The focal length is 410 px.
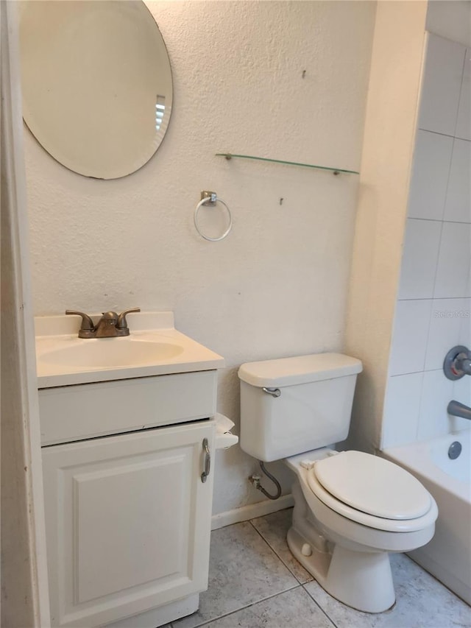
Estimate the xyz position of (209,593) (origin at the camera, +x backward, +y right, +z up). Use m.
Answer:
(-1.38, -0.09, -0.93)

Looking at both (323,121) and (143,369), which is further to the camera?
(323,121)

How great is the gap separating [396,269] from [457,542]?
0.99 m

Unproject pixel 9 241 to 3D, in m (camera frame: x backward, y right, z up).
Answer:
(-0.45, -0.25, 0.08)

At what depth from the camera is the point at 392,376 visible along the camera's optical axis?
1655 mm

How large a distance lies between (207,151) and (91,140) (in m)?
0.38

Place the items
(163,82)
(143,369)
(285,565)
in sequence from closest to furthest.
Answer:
(143,369) < (163,82) < (285,565)

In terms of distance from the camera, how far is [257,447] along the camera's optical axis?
59.4 inches

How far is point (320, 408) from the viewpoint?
62.1 inches

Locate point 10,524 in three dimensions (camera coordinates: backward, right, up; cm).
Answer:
(-47, -25, -24)

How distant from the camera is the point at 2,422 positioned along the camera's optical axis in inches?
17.9

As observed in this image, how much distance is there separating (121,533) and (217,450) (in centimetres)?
56

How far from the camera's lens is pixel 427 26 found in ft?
4.74

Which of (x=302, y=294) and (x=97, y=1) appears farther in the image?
(x=302, y=294)

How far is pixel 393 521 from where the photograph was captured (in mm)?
1179

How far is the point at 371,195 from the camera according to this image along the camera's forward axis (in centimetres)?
168

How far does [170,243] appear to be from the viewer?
1.39 meters

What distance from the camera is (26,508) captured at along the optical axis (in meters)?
0.49

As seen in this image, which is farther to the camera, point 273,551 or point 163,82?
point 273,551

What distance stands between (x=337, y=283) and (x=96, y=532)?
127 centimetres

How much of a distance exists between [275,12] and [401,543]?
5.76 feet

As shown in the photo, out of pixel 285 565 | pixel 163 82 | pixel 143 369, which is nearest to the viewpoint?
pixel 143 369

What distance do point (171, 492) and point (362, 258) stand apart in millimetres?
1181
